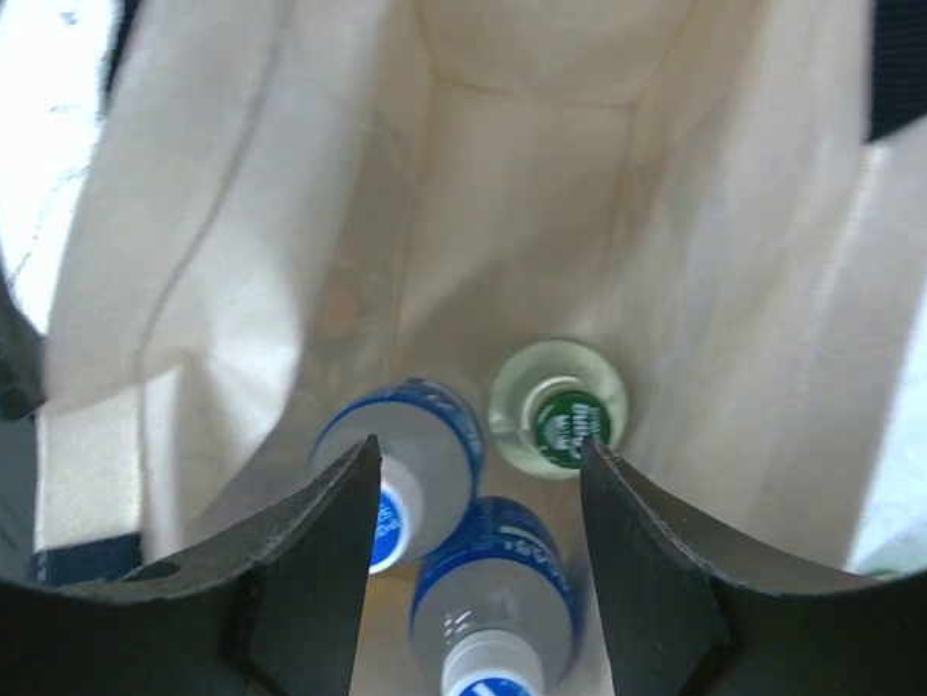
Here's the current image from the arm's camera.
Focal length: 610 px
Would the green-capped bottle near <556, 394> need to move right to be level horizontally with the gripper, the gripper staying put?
no
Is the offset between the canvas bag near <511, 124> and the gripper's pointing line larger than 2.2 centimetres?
yes
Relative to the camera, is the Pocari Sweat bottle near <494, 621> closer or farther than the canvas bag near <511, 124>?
closer
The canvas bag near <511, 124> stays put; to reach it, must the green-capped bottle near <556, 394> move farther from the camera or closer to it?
farther
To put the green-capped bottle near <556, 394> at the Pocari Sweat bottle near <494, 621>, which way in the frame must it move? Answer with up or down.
down
